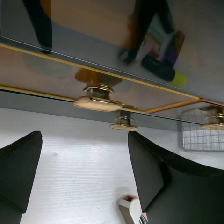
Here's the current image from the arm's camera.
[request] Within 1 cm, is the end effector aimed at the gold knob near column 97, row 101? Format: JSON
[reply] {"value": false}
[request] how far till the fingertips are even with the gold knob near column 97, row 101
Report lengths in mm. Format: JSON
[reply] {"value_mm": 14}
